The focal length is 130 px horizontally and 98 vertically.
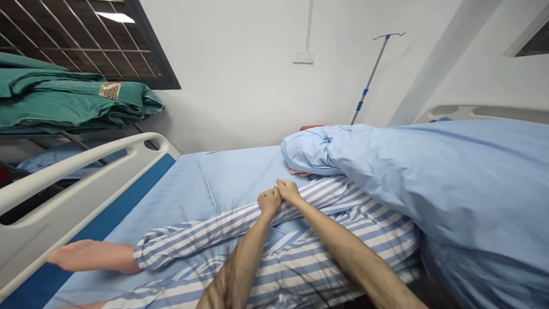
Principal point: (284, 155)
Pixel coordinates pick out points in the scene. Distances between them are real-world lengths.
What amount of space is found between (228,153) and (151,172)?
0.393m

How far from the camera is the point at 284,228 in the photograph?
45.4 cm

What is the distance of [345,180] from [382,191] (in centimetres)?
19.2

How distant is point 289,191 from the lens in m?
0.408

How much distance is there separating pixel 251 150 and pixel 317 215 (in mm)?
759

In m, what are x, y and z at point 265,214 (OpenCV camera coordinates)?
(-0.054, 0.218, 0.371)

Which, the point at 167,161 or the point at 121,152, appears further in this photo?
the point at 167,161

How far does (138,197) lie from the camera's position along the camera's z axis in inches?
21.98

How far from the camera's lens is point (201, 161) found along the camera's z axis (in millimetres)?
813

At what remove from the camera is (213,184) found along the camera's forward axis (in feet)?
2.104

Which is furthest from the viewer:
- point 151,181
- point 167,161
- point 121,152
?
point 167,161

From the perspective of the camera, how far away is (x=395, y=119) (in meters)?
1.193

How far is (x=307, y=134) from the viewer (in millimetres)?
649

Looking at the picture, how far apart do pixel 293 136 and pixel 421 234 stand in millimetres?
606

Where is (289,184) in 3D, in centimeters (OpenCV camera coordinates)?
(1.5, 12.5, 43.1)

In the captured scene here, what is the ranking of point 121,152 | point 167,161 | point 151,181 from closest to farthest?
point 121,152 → point 151,181 → point 167,161

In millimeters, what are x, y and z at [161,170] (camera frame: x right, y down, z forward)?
(-663, 110, 718)

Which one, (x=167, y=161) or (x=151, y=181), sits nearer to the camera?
(x=151, y=181)

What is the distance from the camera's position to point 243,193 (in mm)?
602

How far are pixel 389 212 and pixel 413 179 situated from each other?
18.1 cm

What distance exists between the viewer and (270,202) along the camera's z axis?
40.9 cm

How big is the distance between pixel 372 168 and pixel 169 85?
146.8cm
